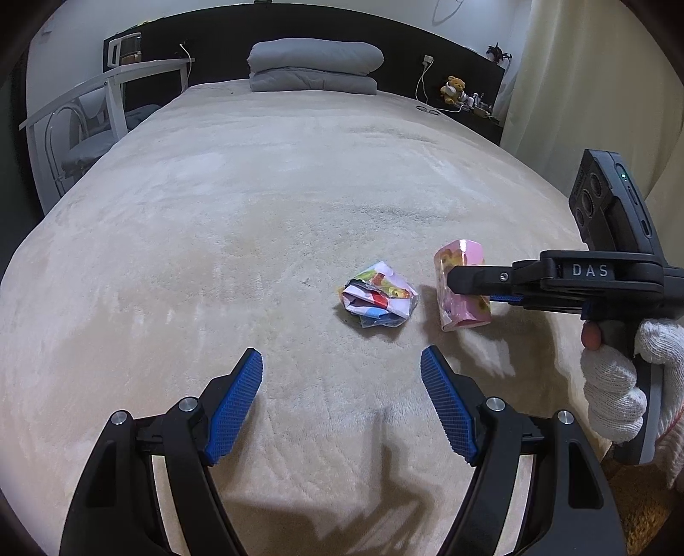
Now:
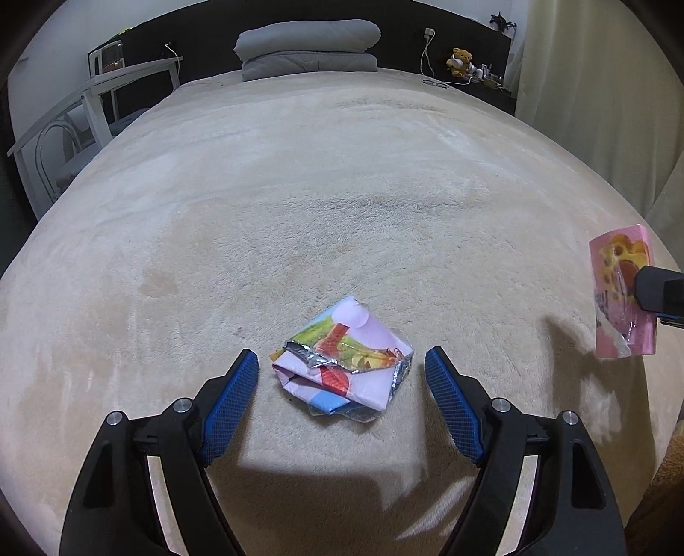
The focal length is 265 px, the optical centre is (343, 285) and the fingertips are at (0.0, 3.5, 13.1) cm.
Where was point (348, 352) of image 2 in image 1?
[386, 286]
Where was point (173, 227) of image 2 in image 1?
[248, 210]
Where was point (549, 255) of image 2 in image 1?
[508, 254]
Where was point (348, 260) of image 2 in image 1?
[373, 245]
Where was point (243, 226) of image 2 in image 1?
[304, 216]
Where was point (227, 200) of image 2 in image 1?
[289, 197]
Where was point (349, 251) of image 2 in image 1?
[373, 240]
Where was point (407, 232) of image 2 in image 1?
[409, 232]
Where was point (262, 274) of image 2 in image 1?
[319, 248]
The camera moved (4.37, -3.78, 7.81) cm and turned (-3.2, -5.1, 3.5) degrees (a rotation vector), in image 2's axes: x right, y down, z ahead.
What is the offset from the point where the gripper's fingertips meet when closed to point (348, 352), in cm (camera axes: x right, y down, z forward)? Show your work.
In image 1: (386, 286)
Lens distortion: small
Without the rotation = (386, 286) rotated by (3.2, 5.1, -3.5) degrees = (410, 268)
Disparity in y = 268 − 352 = -84 px
Pixels from centre = 268 − 285 = -17 px
Depth = (focal length × move down − pixels from centre × move ahead) ÷ disparity = (265 × (-3.78) − (-17) × 7.81) ÷ (-84) = (-1001.7 − (-132.77)) ÷ (-84) = -868.93 ÷ (-84) = 10.3 cm
Right of the camera = (x − centre x) × depth ÷ focal length = (348 − 343) × 10.3 ÷ 265 = 0.2 cm
Down from the camera = (y − centre y) × depth ÷ focal length = (352 − 285) × 10.3 ÷ 265 = 2.6 cm
Offset = (right, down, depth) − fingertips = (0.2, 2.6, 10.3) − (0.0, 3.5, 13.1) = (0.2, -0.9, -2.8) cm
Between the fingers? maybe
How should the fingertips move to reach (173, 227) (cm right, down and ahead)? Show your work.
In image 1: (248, 210)
Lens distortion: too large to triangulate
Depth ≈ 15.5 cm
Right of the camera ≈ -11.9 cm
Down from the camera ≈ -4.1 cm
Offset = (right, down, depth) − fingertips = (-11.9, -4.1, 15.5) − (0.0, 3.5, 13.1) = (-11.9, -7.6, 2.4) cm
Between the fingers? no
